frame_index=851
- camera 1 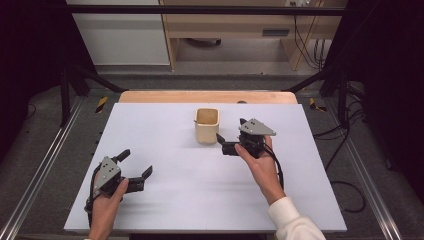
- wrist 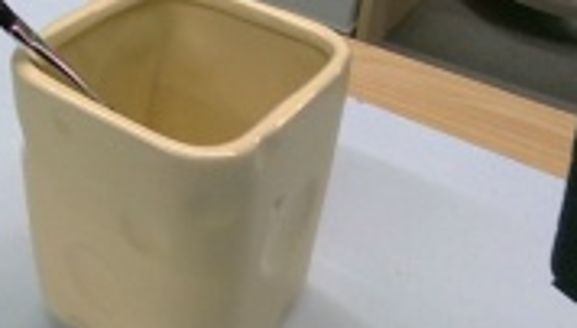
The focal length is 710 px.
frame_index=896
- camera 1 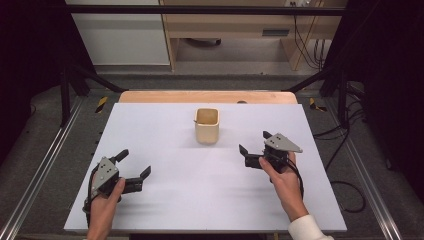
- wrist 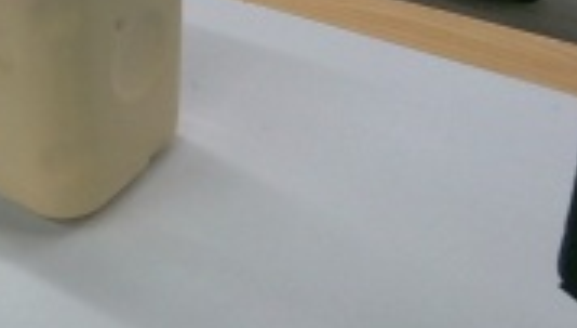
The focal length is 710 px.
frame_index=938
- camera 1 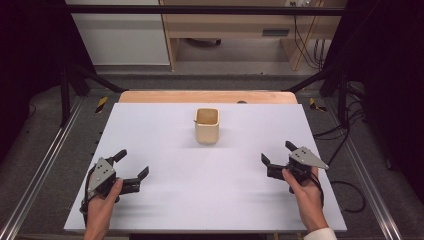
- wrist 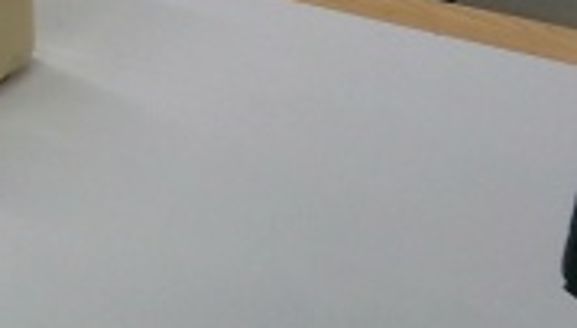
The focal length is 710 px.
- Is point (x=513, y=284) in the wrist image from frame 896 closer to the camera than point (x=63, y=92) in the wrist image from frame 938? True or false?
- true
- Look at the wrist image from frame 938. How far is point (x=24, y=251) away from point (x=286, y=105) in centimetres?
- approximately 13.7 cm
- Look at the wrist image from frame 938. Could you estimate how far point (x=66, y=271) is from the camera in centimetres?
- approximately 22.4 cm
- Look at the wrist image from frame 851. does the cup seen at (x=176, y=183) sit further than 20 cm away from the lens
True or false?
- false
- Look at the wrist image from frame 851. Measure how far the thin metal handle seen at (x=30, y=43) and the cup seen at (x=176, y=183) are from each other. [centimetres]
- approximately 6.1 cm
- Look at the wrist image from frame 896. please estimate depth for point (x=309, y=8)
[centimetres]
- approximately 46.1 cm
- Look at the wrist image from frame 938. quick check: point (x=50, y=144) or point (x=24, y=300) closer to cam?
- point (x=24, y=300)
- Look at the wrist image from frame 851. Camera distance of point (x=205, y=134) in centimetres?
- approximately 26.8 cm
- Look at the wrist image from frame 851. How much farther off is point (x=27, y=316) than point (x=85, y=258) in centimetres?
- approximately 4.2 cm
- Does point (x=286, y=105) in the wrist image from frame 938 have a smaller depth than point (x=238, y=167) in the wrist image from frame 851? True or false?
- false
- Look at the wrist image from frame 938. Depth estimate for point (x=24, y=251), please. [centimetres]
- approximately 22.8 cm
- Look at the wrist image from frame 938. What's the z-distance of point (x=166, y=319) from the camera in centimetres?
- approximately 21.4 cm
